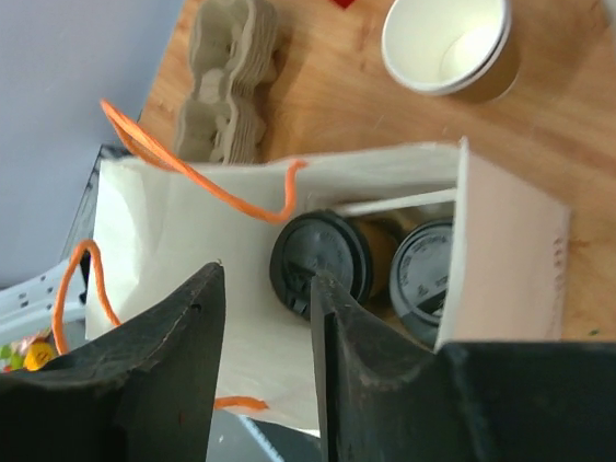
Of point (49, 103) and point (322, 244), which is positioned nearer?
point (322, 244)

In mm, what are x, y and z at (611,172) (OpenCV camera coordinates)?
(225, -44, 357)

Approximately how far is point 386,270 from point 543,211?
12.6cm

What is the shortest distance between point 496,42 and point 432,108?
0.133 metres

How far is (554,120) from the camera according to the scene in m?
0.380

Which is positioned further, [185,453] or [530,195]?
[530,195]

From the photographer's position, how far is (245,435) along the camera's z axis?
560 mm

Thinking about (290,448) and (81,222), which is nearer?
(290,448)

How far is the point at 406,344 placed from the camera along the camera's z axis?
8.5 centimetres

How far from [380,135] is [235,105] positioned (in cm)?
15.4

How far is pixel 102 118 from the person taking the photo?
753 millimetres

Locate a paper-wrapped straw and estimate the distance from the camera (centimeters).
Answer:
(395, 200), 35.6 centimeters

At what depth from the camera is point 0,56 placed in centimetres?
60.2

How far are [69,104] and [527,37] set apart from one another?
634 millimetres

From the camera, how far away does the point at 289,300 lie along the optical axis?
1.274ft

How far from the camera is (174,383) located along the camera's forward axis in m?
0.087

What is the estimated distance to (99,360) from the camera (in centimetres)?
7.3

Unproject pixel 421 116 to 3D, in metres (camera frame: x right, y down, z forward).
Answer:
(0.107, -0.108, 0.445)
